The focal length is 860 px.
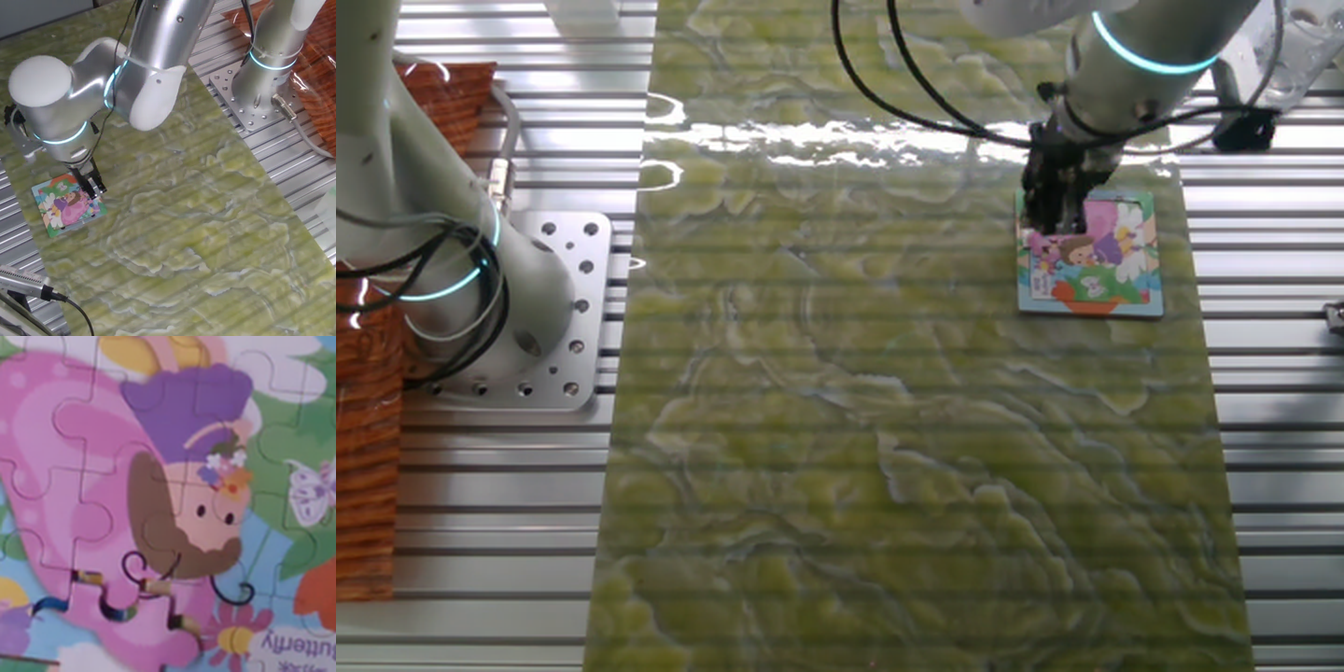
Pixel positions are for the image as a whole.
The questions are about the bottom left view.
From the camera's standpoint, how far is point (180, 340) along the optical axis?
25.5cm

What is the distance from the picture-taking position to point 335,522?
262 mm

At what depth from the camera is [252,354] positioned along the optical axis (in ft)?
0.839

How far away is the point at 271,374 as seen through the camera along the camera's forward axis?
0.841 ft

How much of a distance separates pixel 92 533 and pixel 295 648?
0.071 metres

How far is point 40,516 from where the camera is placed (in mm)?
263

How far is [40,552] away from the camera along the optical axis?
0.265 metres

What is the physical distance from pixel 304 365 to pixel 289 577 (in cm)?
6.4

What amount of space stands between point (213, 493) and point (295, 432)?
30 mm

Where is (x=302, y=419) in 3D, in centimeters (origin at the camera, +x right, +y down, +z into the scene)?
(4.0, -2.5, 25.8)

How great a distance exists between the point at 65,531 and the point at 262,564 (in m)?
0.061

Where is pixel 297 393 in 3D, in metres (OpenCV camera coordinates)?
(0.038, -0.033, 0.257)

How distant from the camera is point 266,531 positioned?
26.2cm

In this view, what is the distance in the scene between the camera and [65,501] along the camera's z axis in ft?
0.861

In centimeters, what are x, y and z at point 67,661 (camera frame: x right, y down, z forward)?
(-3.1, 4.9, 26.9)

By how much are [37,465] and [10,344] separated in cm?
3.7

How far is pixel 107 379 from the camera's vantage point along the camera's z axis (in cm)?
25.7

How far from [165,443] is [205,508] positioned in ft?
0.076
